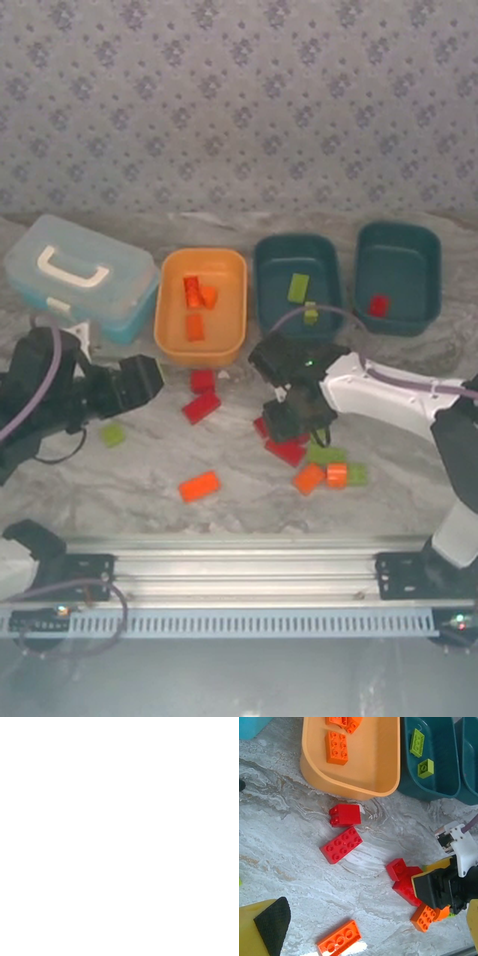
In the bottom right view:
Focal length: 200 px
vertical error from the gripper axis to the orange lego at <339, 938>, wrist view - 19.5cm down
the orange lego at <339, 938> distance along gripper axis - 13.0cm
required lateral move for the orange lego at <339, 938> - left
